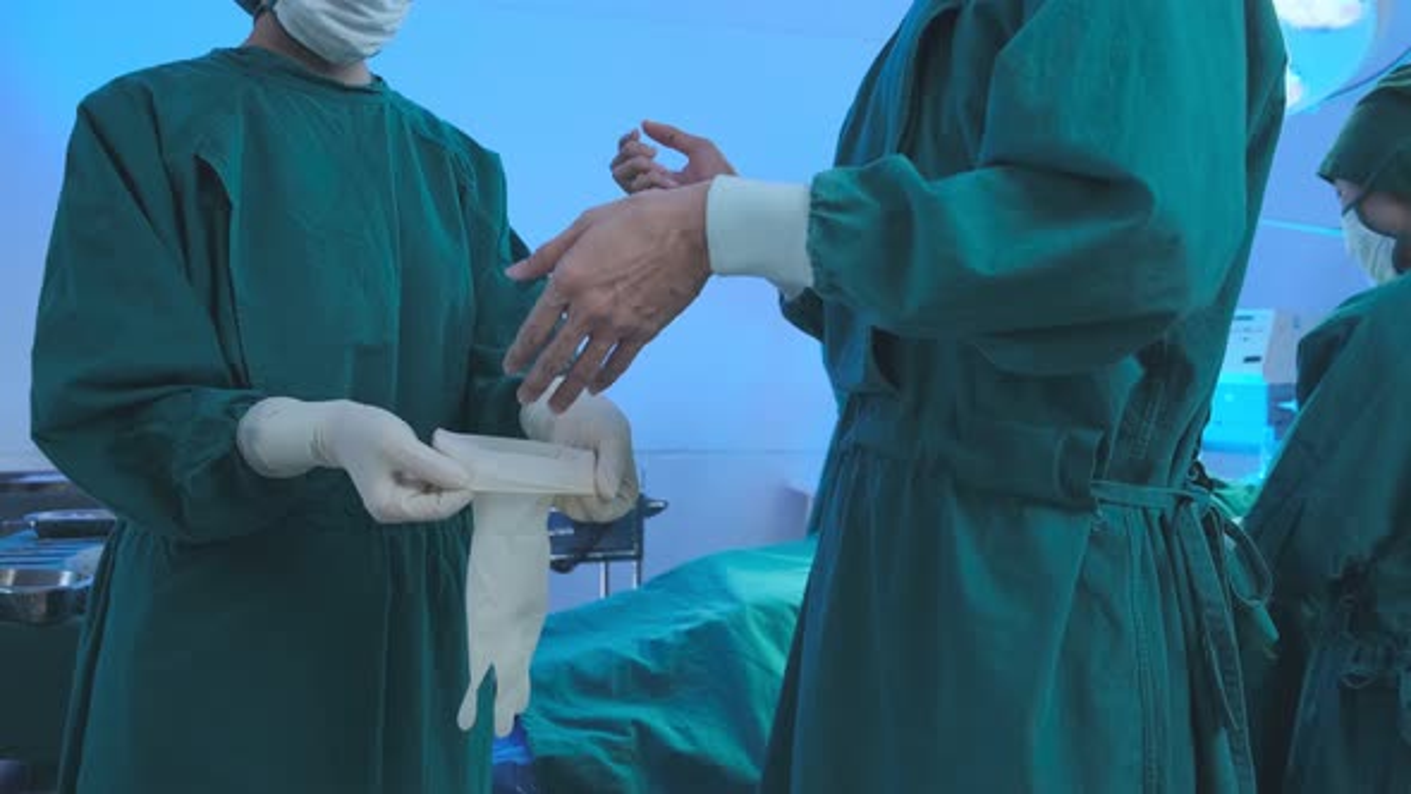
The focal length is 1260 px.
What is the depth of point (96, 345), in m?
1.09
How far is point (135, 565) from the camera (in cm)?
114.8
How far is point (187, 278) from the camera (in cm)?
113.8
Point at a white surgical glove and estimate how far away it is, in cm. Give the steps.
Pixel: (510, 558)
Edge pixels: (496, 733), (520, 441)
Apparent size = √((520 - 496)² + (733 - 441)²) = 293 px
Real size ≈ 24.0 cm
Distance from the camera = focal length × real size / apparent size = 1260 × 24.0 / 293 = 103.2 cm
